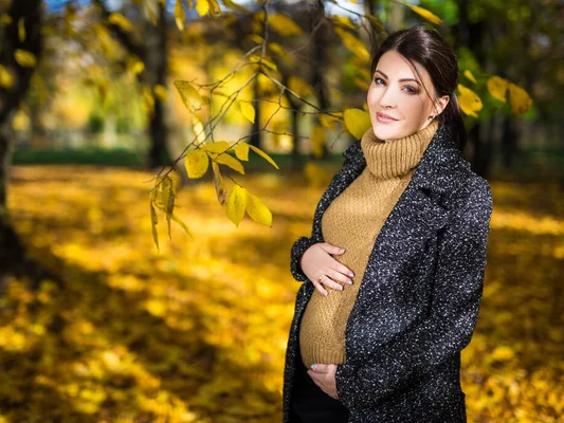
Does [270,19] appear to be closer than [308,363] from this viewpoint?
No

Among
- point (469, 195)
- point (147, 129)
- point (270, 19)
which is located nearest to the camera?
point (469, 195)

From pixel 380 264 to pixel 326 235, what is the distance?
0.25m

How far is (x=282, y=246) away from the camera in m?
6.06

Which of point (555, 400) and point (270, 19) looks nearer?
point (270, 19)

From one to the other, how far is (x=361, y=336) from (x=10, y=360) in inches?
106

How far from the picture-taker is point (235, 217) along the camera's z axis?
1243 mm

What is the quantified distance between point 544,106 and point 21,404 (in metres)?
19.1

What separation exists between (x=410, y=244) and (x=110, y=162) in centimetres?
1988

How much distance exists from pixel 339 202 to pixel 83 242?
16.3 ft

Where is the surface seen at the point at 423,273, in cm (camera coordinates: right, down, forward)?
(37, 16, 125)

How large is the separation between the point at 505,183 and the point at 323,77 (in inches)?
431

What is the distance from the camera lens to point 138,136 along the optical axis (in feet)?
46.4

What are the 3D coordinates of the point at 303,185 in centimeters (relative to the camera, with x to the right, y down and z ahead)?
(57, -70, 1282)

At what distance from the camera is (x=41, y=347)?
321 centimetres

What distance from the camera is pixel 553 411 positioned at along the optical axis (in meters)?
2.52

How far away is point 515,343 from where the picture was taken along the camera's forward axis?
3405 mm

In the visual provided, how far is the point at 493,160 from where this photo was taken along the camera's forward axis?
2206 cm

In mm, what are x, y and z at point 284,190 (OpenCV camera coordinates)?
(52, -499, 11562)

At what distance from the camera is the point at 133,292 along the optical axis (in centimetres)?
428

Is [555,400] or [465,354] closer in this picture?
[555,400]

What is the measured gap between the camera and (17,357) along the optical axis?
10.1ft

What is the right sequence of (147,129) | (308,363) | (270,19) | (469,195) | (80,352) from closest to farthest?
1. (469,195)
2. (308,363)
3. (270,19)
4. (80,352)
5. (147,129)
